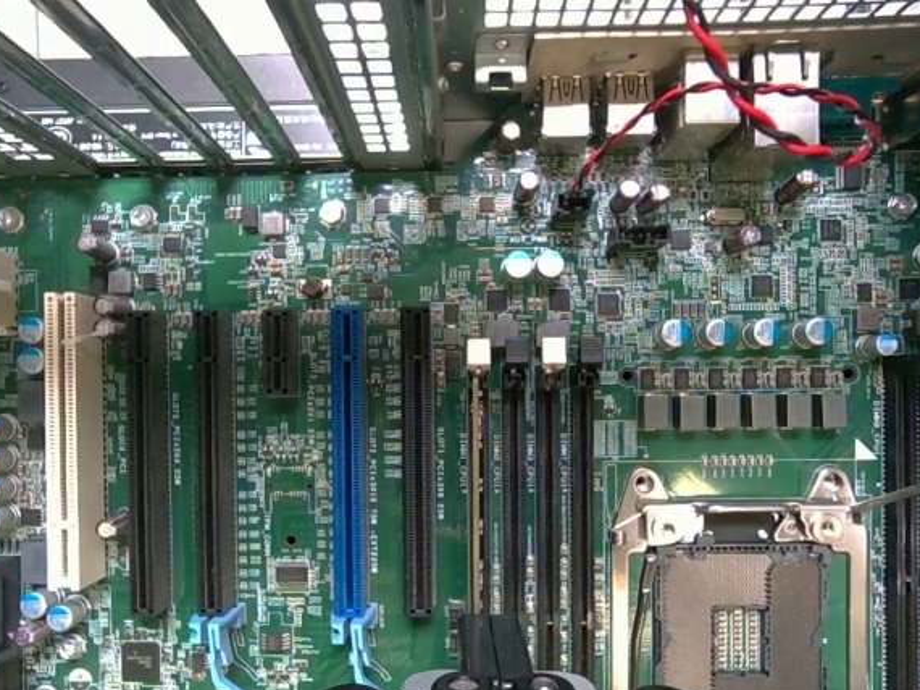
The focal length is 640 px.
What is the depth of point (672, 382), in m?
0.191
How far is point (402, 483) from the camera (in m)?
0.193
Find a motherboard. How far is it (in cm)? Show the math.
Pixel: (334, 416)
Endpoints: (12, 468), (885, 455)
Size in the image = sqrt((885 - 12)**2 + (468 - 455)**2) = 873 px
True size ~ 26.7 cm
Depth = focal length * true size / size in the image = 640 * 26.7 / 873 = 19.6 cm
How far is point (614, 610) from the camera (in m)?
0.191
